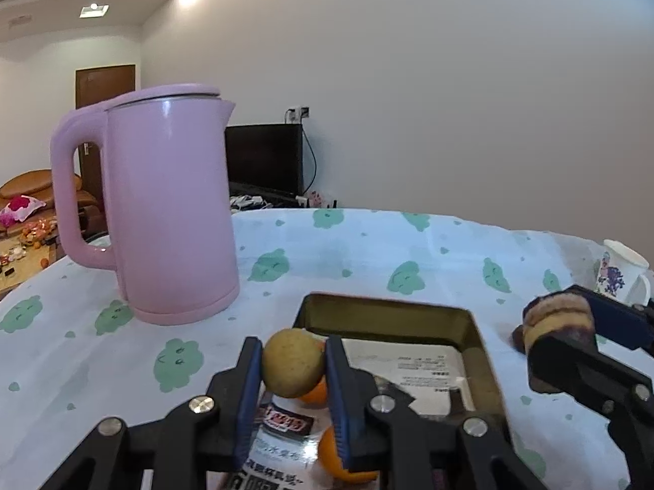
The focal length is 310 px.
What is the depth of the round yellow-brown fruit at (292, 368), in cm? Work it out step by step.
Real span ≈ 2.6 cm
Endpoints: (292, 398), (294, 327)
Span in the image = sqrt((294 - 292)^2 + (398 - 327)^2) = 71 px
Depth = focal length * real span / span in the image = 310 * 2.6 / 71 = 11.4 cm
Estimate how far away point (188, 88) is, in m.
0.221
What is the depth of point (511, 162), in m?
1.028
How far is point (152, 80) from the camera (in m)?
2.969
